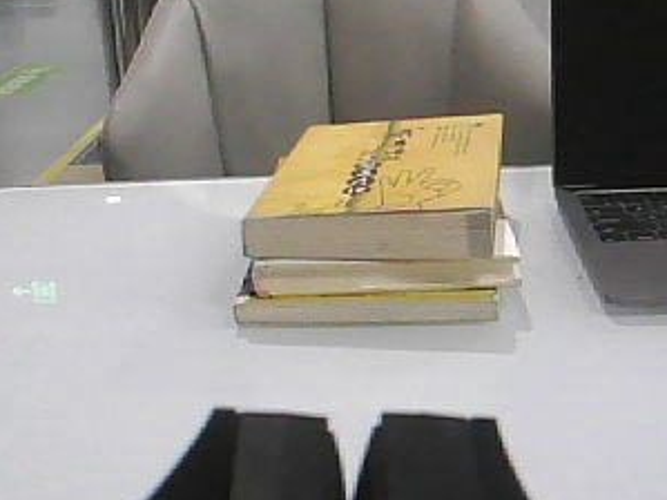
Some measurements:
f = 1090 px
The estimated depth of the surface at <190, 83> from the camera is 112.5 cm.
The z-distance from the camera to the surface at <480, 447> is 10.8 cm.
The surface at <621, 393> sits 53.7 cm from the camera.
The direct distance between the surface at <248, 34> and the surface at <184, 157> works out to 15.5 cm.
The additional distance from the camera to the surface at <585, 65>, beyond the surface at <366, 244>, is 17.6 cm.
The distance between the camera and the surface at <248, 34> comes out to 115.9 cm.
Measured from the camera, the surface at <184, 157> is 111.0 cm away.
